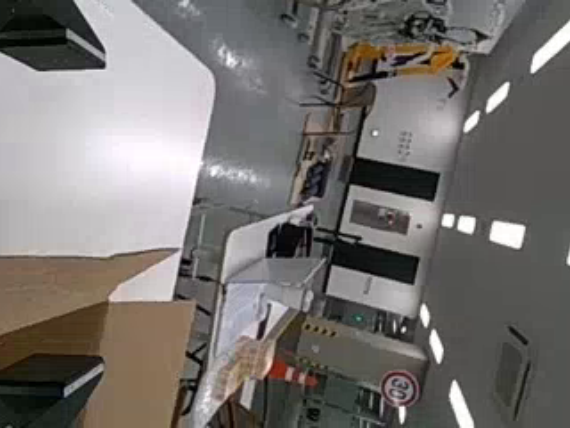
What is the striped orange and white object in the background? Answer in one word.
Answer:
Cone
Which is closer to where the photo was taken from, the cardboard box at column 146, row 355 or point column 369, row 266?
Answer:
The cardboard box at column 146, row 355.
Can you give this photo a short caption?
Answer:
Sideways view of a workshop from a robot gripper
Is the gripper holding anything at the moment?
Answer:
No, its two dark fingers are apart with nothing held between them.
